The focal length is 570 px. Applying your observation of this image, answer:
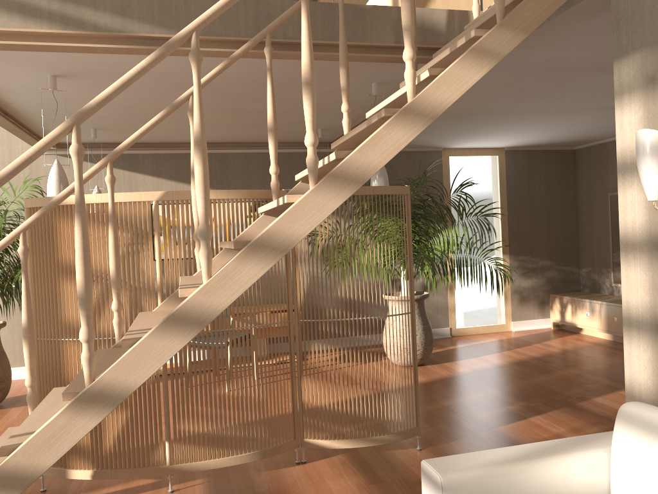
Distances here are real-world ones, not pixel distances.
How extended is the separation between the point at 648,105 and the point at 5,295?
521cm

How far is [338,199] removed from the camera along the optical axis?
2197 mm

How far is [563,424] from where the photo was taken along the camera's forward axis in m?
3.89

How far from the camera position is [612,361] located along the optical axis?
561 centimetres

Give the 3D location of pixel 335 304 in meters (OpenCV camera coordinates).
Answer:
(0.04, 0.34, 3.36)

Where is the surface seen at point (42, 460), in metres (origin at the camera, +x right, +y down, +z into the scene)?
(-0.98, 0.73, 1.95)

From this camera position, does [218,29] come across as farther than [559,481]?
Yes

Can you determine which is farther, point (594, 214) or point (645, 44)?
point (594, 214)

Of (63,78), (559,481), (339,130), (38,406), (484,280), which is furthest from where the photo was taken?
(484,280)

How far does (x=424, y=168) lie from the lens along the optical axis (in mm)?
7177

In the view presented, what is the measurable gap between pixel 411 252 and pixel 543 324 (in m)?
4.82

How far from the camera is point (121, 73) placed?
3.72 metres

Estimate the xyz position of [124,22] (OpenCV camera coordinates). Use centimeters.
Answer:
(-108, -118, 301)

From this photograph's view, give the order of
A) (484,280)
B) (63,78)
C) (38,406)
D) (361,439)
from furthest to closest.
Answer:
(484,280) → (63,78) → (361,439) → (38,406)

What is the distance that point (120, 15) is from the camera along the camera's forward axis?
3004mm

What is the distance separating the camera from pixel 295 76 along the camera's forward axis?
3980mm

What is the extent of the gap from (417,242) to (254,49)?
3.08 m

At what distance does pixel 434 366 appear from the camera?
5711 millimetres

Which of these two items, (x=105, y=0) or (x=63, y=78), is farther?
(x=63, y=78)

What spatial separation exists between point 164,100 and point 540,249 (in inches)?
209

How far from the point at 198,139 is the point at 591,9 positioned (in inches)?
80.2

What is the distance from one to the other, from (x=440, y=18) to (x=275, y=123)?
1257 mm

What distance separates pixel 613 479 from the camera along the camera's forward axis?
6.31ft
